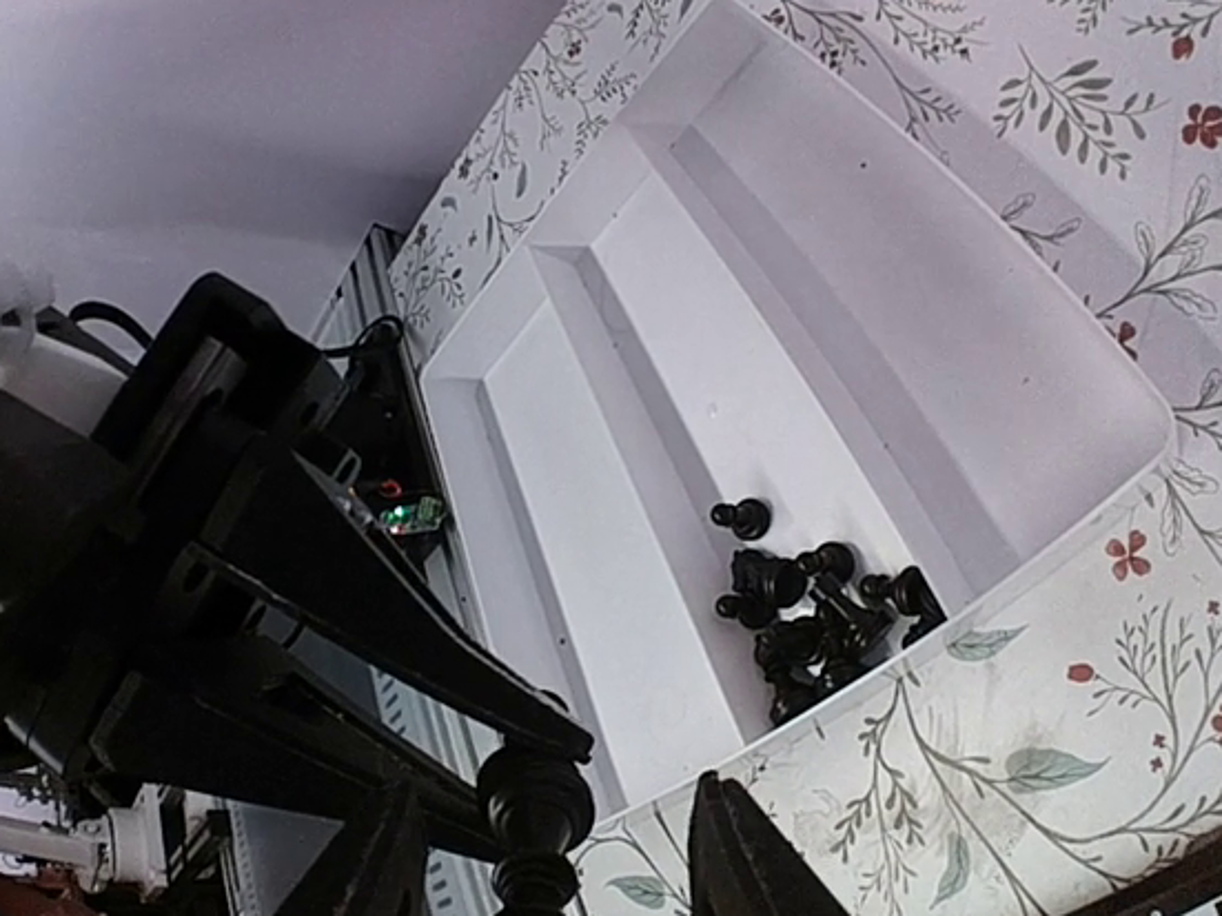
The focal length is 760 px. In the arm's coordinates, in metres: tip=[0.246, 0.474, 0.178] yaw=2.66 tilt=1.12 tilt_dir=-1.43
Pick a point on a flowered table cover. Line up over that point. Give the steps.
Flowered table cover: pixel (1058, 45)
Spot straight below the gripper: (977, 721)
Error right in the picture ~ 0.092 m
Error up in the picture ~ 0.211 m
Picture right, in the arm's axes = (cos(yaw), sin(yaw)) = (cos(2.66), sin(2.66)) = (-0.886, 0.463)
Picture up, in the arm's axes = (-sin(yaw), cos(yaw)) = (-0.463, -0.886)
Move = error right * picture right + error up * picture up = 0.092 * (-0.886, 0.463) + 0.211 * (-0.463, -0.886) = (-0.179, -0.144) m
Target = tip + move = (0.246, 0.474) + (-0.179, -0.144) = (0.067, 0.330) m
Length of the move = sqrt((-0.179)**2 + (-0.144)**2) = 0.230 m
Already lined up (within 0.02 m)? 0.230 >= 0.02, so no
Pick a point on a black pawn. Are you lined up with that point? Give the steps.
Black pawn: pixel (748, 517)
Spot straight below the gripper: (977, 721)
Error right in the picture ~ -0.073 m
Error up in the picture ~ 0.081 m
Picture right, in the arm's axes = (cos(yaw), sin(yaw)) = (cos(2.66), sin(2.66)) = (-0.886, 0.463)
Picture up, in the arm's axes = (-sin(yaw), cos(yaw)) = (-0.463, -0.886)
Move = error right * picture right + error up * picture up = -0.073 * (-0.886, 0.463) + 0.081 * (-0.463, -0.886) = (0.027, -0.106) m
Target = tip + move = (0.246, 0.474) + (0.027, -0.106) = (0.273, 0.368) m
Length of the move = sqrt(0.027**2 + (-0.106)**2) = 0.109 m
Lined up (within 0.02 m)? 0.109 >= 0.02, so no
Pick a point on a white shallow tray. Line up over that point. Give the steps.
White shallow tray: pixel (764, 302)
Spot straight below the gripper: (977, 721)
Error right in the picture ~ -0.052 m
Error up in the picture ~ 0.160 m
Picture right, in the arm's axes = (cos(yaw), sin(yaw)) = (cos(2.66), sin(2.66)) = (-0.886, 0.463)
Picture up, in the arm's axes = (-sin(yaw), cos(yaw)) = (-0.463, -0.886)
Move = error right * picture right + error up * picture up = -0.052 * (-0.886, 0.463) + 0.160 * (-0.463, -0.886) = (-0.028, -0.166) m
Target = tip + move = (0.246, 0.474) + (-0.028, -0.166) = (0.218, 0.308) m
Length of the move = sqrt((-0.028)**2 + (-0.166)**2) = 0.168 m
Already lined up (within 0.02 m)? 0.168 >= 0.02, so no
